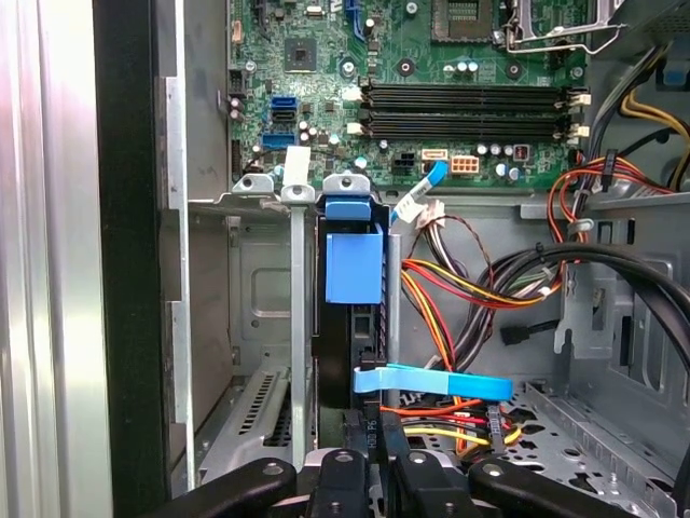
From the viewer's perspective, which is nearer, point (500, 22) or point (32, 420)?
point (500, 22)

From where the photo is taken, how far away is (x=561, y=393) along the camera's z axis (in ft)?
1.043

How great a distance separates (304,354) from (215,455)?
6.9cm

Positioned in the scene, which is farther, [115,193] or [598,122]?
[598,122]

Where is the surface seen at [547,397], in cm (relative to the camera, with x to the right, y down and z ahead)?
(14.7, 9.7, 30.8)

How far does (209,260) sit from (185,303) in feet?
0.376

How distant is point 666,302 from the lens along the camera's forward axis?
0.206 meters

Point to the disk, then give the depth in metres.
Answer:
(354, 270), 0.159 metres

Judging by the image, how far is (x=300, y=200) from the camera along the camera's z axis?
0.155 meters

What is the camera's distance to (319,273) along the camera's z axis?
0.163 metres

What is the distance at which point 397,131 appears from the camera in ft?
0.941

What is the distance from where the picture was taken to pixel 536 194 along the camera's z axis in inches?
12.12

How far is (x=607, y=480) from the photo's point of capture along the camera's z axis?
0.203 meters

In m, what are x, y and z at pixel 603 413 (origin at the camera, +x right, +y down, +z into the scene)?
(0.167, 0.097, 0.273)

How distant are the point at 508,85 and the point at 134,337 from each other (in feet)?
0.902

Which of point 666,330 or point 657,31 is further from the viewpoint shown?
point 657,31

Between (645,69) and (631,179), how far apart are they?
0.262ft

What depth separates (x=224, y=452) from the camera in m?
0.191

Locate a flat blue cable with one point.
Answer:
[431,383]
